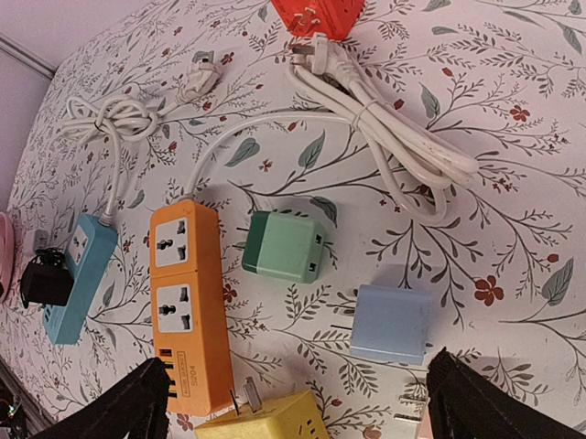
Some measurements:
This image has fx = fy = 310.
[request] The light blue block near x=394, y=322 is where the green block near x=286, y=245 has to end up. Which way does it move, left or right?
[reply] right
[request] Is the green block near x=286, y=245 down or up from the light blue block near x=394, y=322 as it appears in the image?
[reply] up
[request] Hey, can you tell me if the green block near x=286, y=245 is wider than 4 in?
[reply] no
